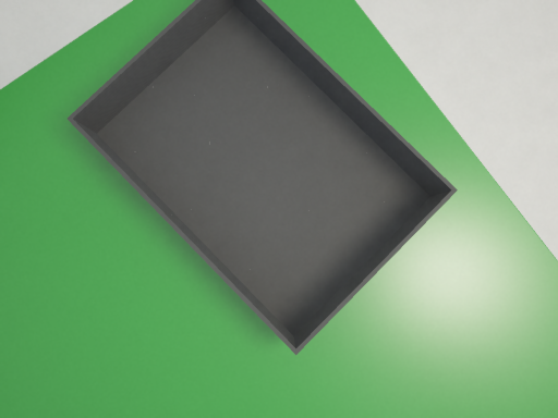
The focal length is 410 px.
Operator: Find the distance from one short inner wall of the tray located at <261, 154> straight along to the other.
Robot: Approx. 10.6 inches.
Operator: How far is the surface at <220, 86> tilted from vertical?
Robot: Approx. 90°.
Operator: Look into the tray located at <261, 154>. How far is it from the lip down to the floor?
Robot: Approx. 1.9 inches.
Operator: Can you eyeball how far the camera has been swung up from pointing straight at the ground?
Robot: Approx. 5°.
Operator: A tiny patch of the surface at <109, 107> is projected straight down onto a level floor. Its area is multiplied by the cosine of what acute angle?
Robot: Approx. 90°.
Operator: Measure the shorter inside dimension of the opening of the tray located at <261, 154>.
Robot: Approx. 7.3 inches.
